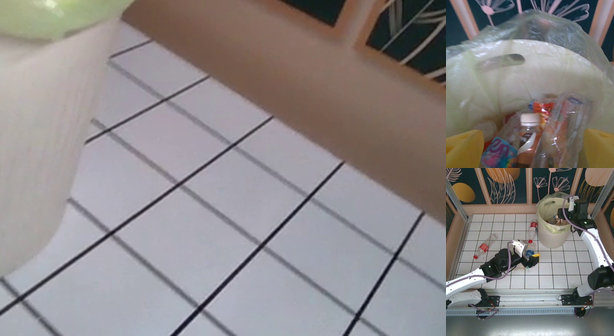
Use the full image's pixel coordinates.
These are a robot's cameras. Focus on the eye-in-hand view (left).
- Looking at this photo, is point <407, 225> farther from the camera than point <3, 225>? Return a boolean.
- true
- Checking: how far is point <407, 225> from point <303, 238>?
- Looks like 0.132 meters.
- closer to camera: point <60, 193> or point <363, 60>?
- The nearer one is point <60, 193>.
- Point <143, 40> — depth?
- Depth: 0.771 meters.
- Estimate depth: point <303, 238>.
- Its depth is about 0.575 meters.
- need distance point <363, 60> to point <182, 151>
- I'd say 0.252 meters.
